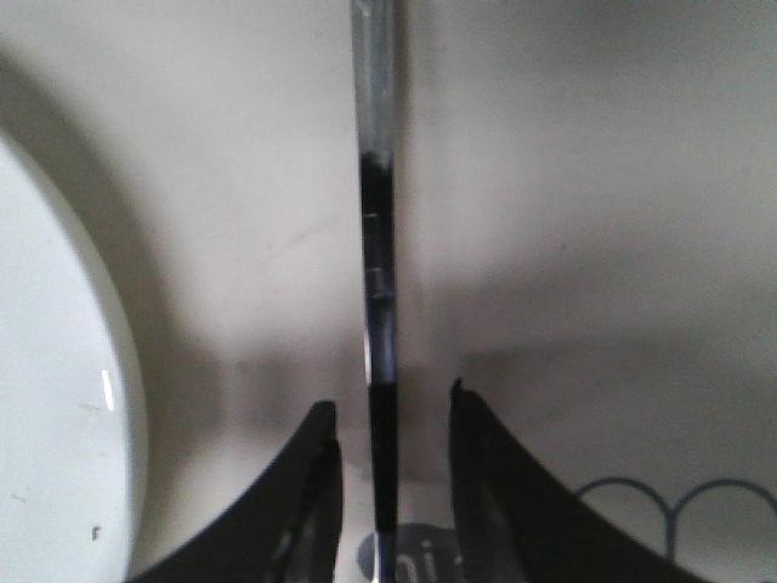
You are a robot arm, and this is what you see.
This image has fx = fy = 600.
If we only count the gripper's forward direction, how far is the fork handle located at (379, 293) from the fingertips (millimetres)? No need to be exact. 21 mm
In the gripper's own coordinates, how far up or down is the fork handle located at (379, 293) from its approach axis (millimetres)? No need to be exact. Up 23 mm
